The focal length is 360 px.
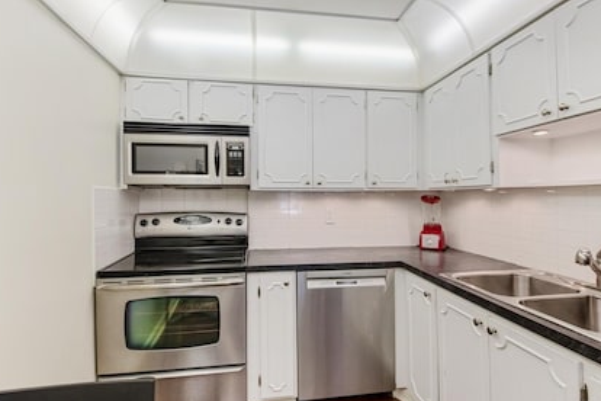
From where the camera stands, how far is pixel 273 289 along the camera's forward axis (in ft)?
7.41

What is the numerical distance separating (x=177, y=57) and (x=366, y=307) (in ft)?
6.86

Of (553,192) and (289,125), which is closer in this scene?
(553,192)

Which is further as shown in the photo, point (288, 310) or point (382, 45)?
point (382, 45)

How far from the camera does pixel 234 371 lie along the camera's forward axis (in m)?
2.18

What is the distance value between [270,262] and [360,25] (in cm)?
183

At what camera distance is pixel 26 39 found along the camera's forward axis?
4.80 feet

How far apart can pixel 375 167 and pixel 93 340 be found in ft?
7.02

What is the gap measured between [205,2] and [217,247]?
1.69 meters

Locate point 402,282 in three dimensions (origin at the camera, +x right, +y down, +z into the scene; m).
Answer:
(0.67, 0.54, 2.34)

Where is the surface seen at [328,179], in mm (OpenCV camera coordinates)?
(211, -148, 2685)

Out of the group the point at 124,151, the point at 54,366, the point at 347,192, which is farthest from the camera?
the point at 347,192

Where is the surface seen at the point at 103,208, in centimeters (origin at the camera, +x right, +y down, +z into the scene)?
(-116, 5, 215)

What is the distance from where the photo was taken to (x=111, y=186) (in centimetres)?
228

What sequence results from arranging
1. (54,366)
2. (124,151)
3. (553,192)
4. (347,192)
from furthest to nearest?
1. (347,192)
2. (124,151)
3. (553,192)
4. (54,366)

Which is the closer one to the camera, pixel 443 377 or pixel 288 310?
pixel 443 377

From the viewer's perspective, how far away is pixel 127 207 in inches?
99.8

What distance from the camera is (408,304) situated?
2.27 meters

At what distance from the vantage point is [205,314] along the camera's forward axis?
2.17m

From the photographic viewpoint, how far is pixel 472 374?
5.23 feet

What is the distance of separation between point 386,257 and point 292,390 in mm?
1058

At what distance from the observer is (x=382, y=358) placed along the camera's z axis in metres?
2.34

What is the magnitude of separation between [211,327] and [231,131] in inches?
51.8
